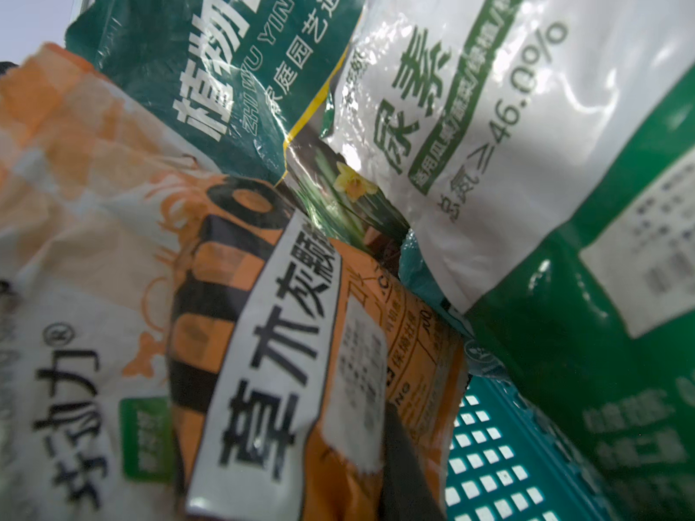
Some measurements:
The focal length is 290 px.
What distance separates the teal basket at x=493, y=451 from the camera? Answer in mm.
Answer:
180 mm
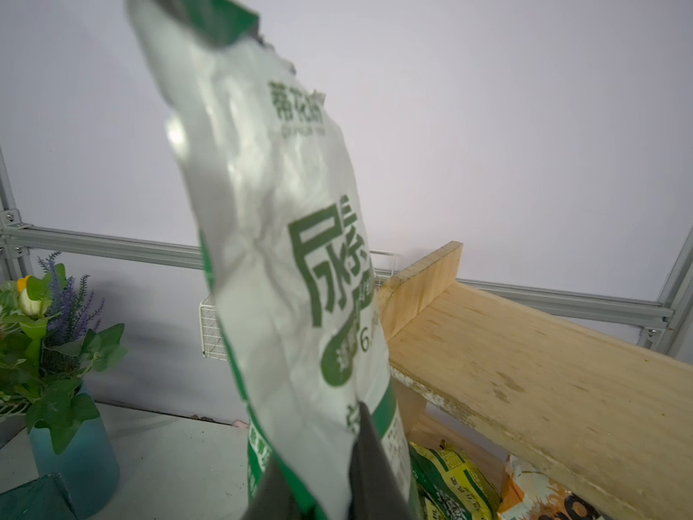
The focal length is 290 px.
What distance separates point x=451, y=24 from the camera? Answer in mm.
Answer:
401 mm
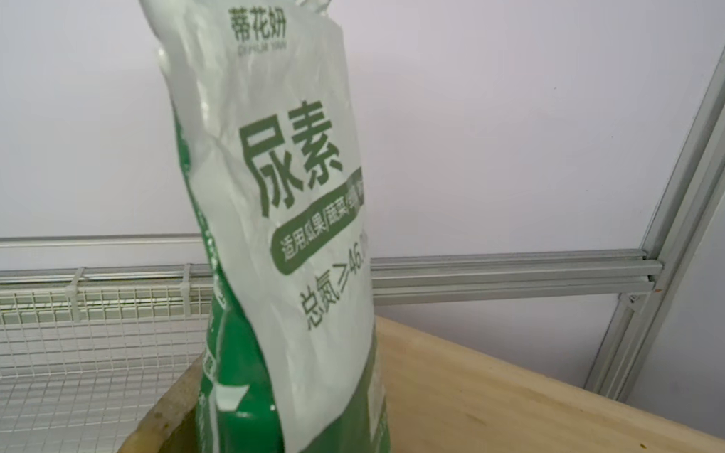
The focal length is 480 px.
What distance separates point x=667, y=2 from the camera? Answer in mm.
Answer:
419 mm
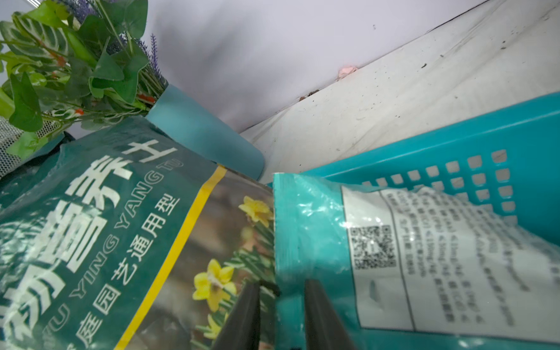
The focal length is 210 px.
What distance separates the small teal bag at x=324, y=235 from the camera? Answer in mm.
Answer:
97 mm
